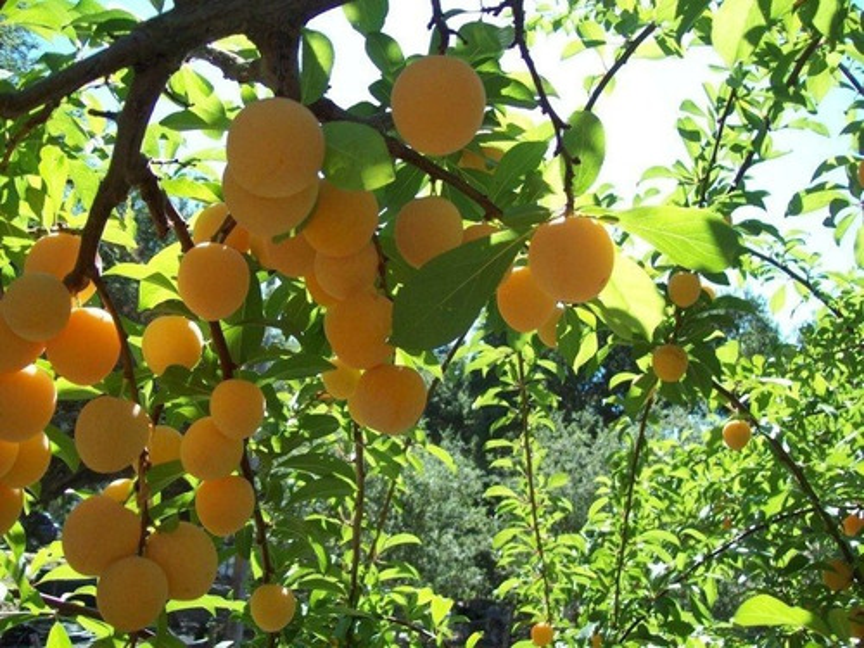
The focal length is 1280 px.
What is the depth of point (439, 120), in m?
0.411
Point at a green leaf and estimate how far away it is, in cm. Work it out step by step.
Pixel: (451, 291)
Opposite edges: (394, 343), (515, 234)
Apparent size = √((515 - 394)² + (343 - 234)²) = 163 px
Physical size ≈ 5.0 cm
Depth = focal length · physical size / apparent size = 1280 · 5.0 / 163 = 39.3 cm
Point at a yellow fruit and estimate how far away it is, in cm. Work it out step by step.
Pixel: (438, 104)
Opposite edges: (434, 154), (443, 56)
Apparent size = √((443 - 434)² + (154 - 56)²) = 98 px
Physical size ≈ 3.2 cm
Depth = focal length · physical size / apparent size = 1280 · 3.2 / 98 = 41.8 cm
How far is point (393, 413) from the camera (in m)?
0.442
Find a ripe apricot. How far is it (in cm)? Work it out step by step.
Pixel: (275, 147)
Opposite edges: (253, 192), (298, 102)
Apparent size = √((298 - 253)² + (192 - 102)²) = 101 px
Physical size ≈ 3.0 cm
Depth = focal length · physical size / apparent size = 1280 · 3.0 / 101 = 38.0 cm
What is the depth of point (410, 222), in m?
0.430
